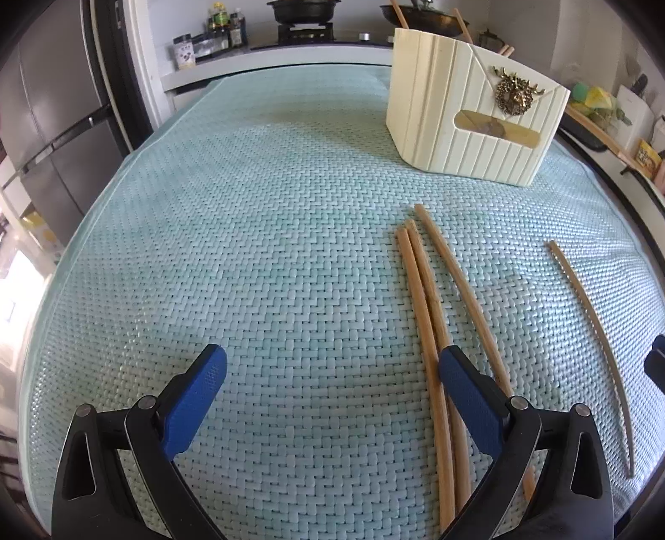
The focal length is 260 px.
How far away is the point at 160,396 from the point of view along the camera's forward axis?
0.066 meters

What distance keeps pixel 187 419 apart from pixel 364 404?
0.249 feet

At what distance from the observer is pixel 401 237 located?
0.158 meters

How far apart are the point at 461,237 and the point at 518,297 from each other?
0.058 metres

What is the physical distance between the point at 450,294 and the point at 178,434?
0.148 m

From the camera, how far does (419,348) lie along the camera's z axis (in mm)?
122

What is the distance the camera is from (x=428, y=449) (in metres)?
0.092

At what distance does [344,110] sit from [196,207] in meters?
0.238

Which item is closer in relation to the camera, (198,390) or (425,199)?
(198,390)

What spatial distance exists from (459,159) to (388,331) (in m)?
0.168

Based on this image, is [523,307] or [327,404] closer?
[327,404]

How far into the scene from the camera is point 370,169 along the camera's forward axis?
212mm

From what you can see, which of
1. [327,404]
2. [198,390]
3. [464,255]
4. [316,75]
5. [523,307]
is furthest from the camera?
[316,75]

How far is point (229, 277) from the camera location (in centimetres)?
14.8

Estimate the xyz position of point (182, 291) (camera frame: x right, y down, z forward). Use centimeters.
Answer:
(-9.3, 1.3, 14.2)

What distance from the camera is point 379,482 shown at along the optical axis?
0.084 m

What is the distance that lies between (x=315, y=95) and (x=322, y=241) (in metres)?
0.320

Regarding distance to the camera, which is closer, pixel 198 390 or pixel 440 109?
pixel 198 390

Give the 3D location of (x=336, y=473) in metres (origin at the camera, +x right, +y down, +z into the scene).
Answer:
(0.002, 0.087, 0.087)

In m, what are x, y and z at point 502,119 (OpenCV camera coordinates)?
(0.141, -0.126, 0.155)

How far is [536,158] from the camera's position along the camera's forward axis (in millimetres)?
180

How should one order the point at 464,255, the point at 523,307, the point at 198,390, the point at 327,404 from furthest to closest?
the point at 464,255, the point at 523,307, the point at 327,404, the point at 198,390

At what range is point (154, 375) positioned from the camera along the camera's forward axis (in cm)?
10.9
